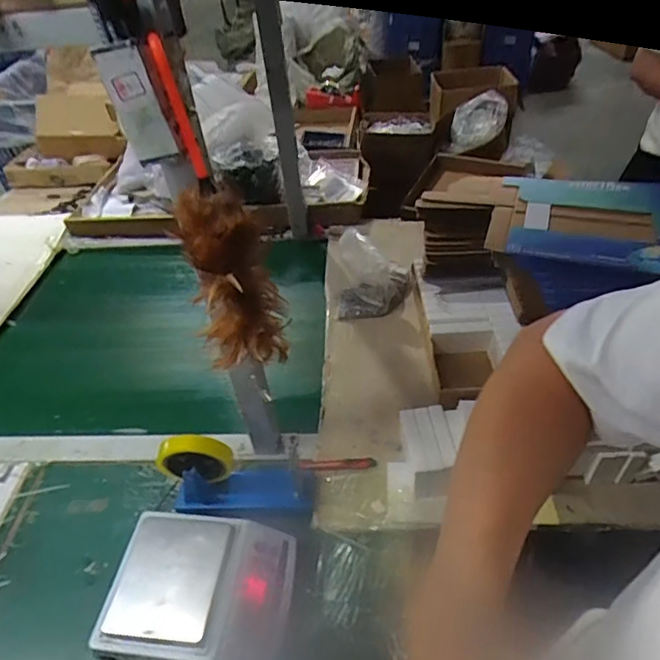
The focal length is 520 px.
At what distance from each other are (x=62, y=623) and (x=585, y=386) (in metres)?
0.72

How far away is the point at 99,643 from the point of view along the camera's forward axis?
62.3cm

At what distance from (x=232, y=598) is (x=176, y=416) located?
0.40 meters

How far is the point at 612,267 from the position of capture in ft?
2.83

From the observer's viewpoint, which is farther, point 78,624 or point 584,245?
point 584,245

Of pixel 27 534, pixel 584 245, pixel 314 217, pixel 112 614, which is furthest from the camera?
pixel 314 217

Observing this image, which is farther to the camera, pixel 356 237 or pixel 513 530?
pixel 356 237

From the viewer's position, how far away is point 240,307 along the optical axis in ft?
1.85

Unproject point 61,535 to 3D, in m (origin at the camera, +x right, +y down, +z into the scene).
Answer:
(-0.409, 0.312, 0.784)

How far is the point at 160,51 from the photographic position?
423mm

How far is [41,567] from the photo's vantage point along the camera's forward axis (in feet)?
2.47

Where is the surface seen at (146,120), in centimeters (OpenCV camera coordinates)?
(-16.1, -18.3, 45.2)

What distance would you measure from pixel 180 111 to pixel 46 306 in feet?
3.27

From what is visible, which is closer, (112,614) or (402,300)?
(112,614)

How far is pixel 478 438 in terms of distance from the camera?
33.6cm

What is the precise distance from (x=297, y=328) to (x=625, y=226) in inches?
25.04

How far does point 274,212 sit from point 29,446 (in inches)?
31.17

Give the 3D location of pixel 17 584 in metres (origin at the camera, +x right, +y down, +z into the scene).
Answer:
(-0.447, 0.363, 0.738)

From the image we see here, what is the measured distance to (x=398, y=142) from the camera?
2.19 m

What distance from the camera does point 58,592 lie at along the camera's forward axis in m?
0.72

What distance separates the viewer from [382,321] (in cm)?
108.4

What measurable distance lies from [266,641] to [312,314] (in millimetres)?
632

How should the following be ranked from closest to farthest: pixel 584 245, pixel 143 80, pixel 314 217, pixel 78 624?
pixel 143 80 < pixel 78 624 < pixel 584 245 < pixel 314 217
